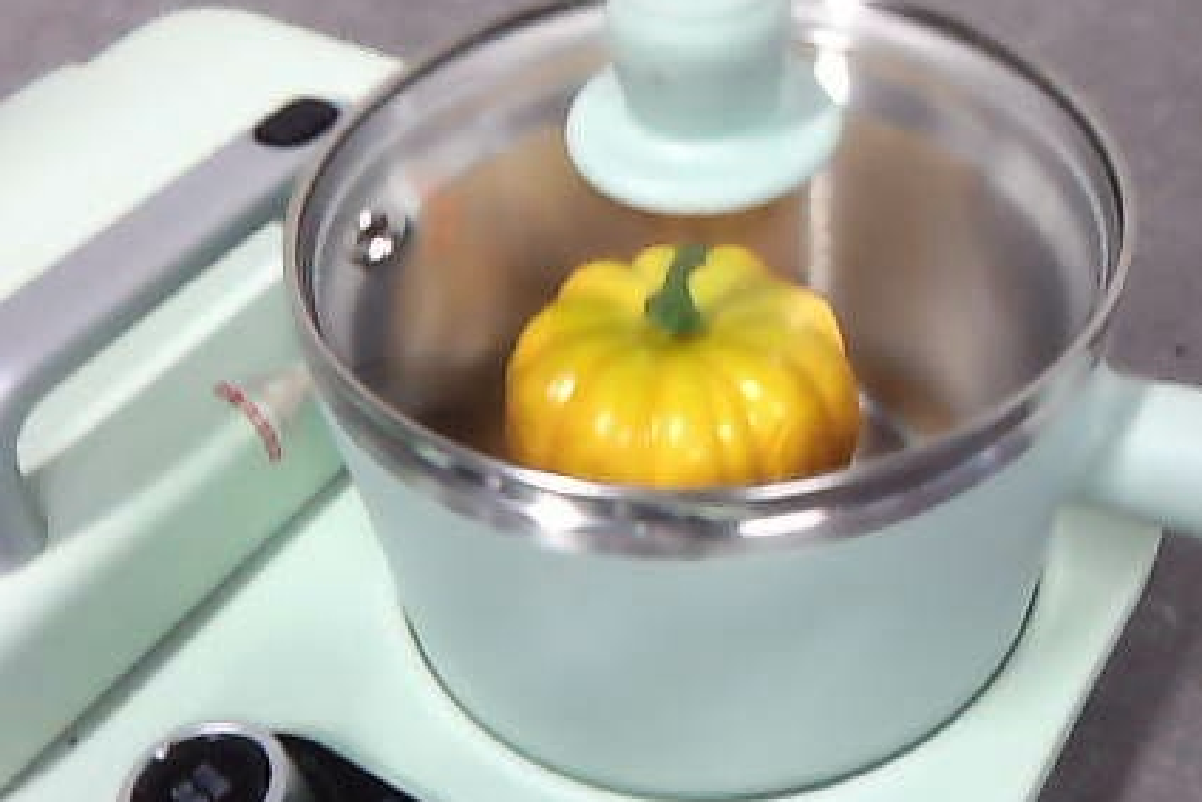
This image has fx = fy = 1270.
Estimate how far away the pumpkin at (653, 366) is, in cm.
28.7
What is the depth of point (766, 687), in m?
0.233
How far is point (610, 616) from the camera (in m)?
0.218
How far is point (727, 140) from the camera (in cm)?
21.9
